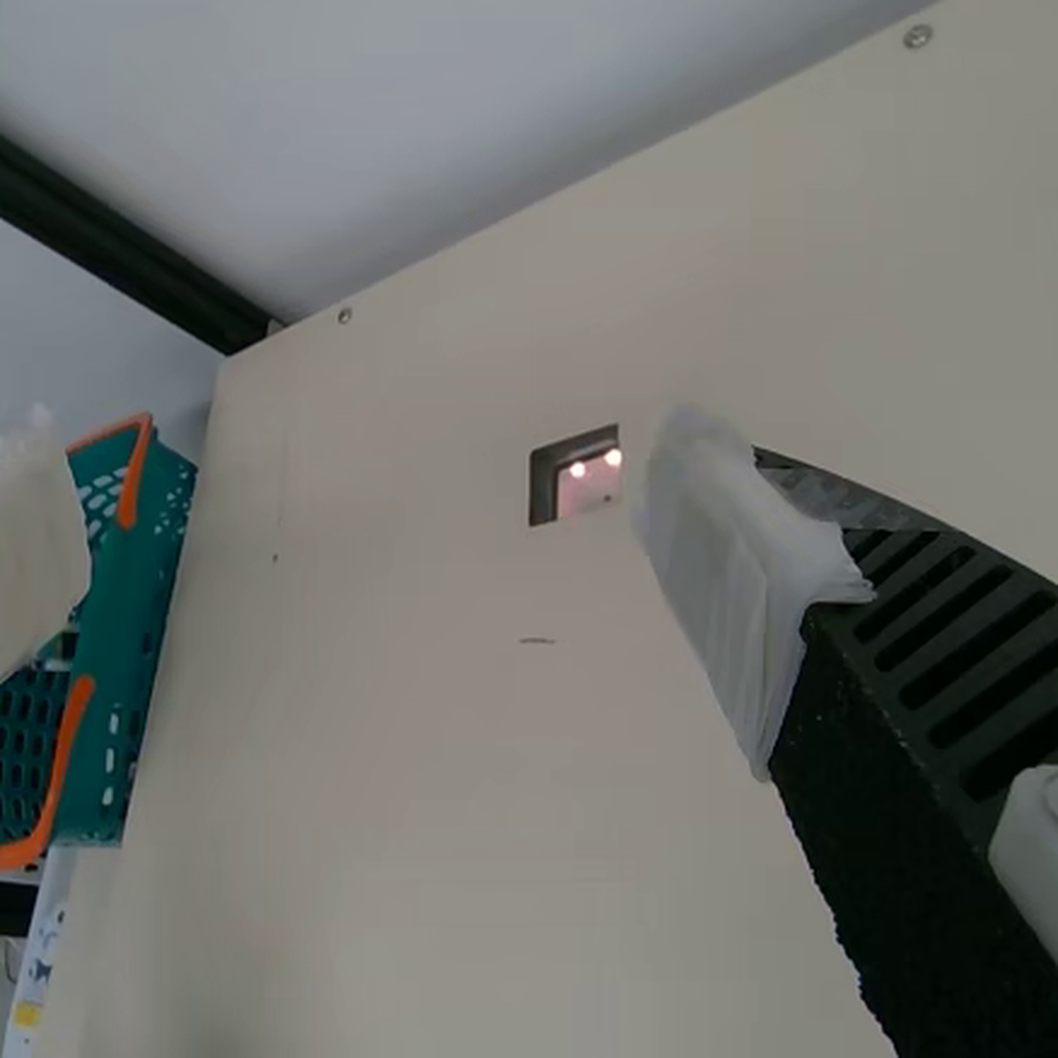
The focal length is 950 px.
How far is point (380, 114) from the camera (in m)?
0.682
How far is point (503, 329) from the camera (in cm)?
63.9
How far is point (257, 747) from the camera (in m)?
0.649
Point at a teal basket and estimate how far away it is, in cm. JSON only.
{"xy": [66, 718], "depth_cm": 70.2}
